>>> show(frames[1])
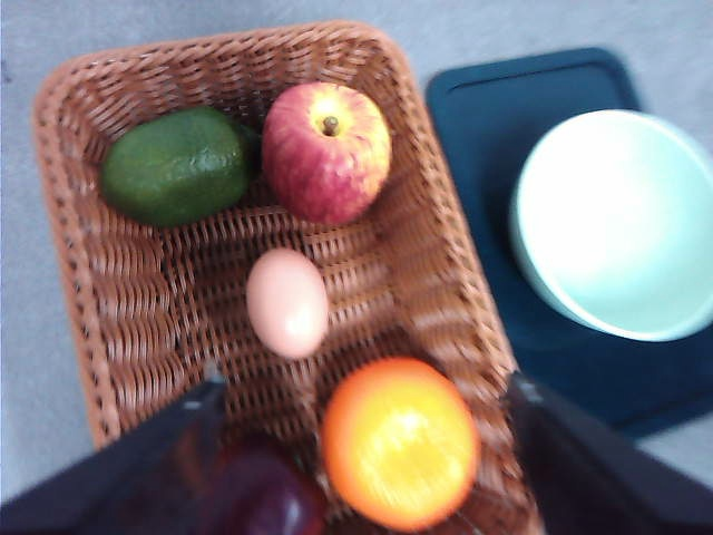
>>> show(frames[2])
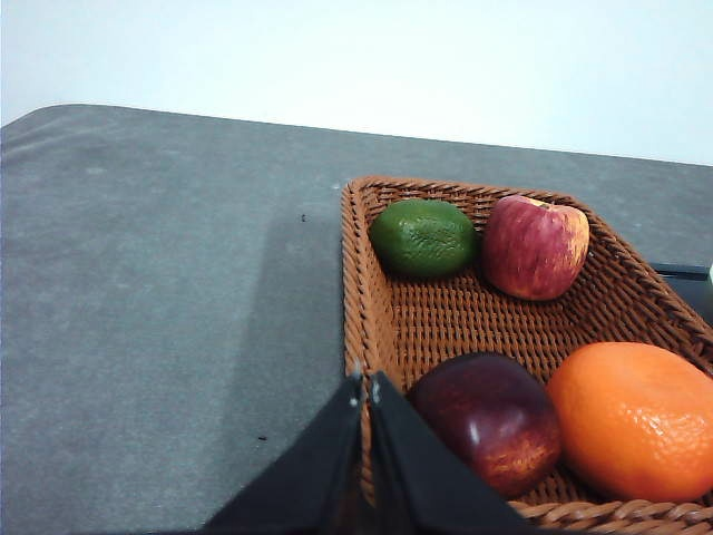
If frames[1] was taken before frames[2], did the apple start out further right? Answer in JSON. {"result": "no"}
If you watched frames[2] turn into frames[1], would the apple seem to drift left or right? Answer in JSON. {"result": "left"}
